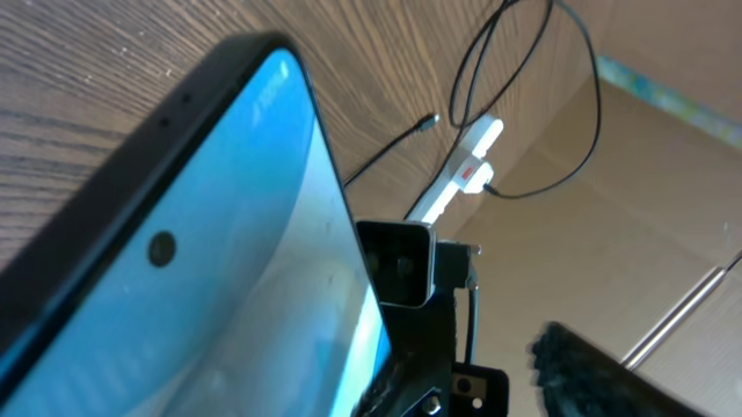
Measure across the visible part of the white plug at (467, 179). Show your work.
True size ≈ 6.1 cm
Opposite edges: (446, 164), (481, 189)
Size in pixels = sqrt((481 - 446)^2 + (189 - 164)^2) = 43 px
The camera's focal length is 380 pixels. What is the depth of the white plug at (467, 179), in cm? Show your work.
Distance from the camera = focal length * true size / size in pixels = 380 * 6.1 / 43 = 53.9 cm
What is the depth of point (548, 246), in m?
0.844
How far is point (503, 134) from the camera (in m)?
0.677
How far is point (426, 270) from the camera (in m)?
0.184
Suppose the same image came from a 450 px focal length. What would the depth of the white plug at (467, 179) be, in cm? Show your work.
Distance from the camera = focal length * true size / size in pixels = 450 * 6.1 / 43 = 63.8 cm
